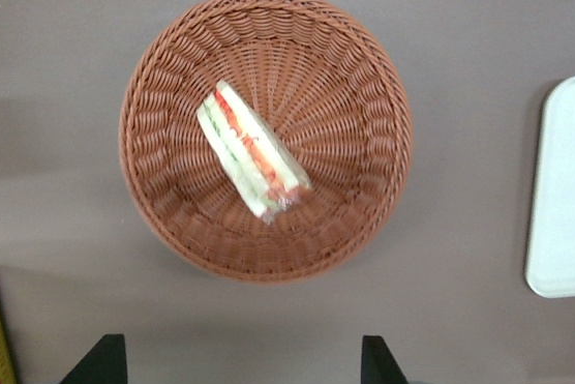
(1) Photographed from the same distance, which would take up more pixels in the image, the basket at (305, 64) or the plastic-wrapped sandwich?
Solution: the basket
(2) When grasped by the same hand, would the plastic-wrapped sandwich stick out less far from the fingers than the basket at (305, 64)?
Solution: yes
